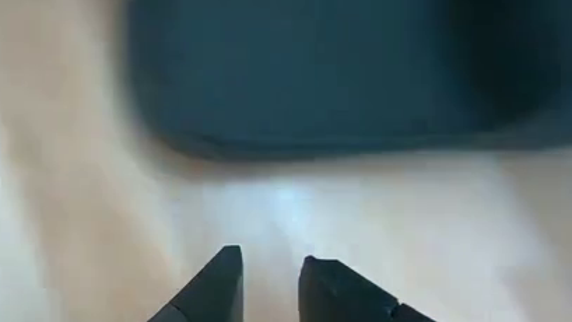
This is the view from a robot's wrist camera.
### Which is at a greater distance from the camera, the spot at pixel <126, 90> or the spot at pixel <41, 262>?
the spot at pixel <126, 90>

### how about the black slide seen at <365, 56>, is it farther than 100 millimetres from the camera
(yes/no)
yes

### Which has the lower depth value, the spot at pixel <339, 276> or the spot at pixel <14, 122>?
the spot at pixel <339, 276>

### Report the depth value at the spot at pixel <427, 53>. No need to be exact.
188 millimetres

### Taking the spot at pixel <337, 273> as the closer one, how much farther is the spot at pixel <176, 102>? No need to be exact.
73 millimetres

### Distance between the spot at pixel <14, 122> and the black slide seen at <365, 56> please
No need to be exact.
133 millimetres

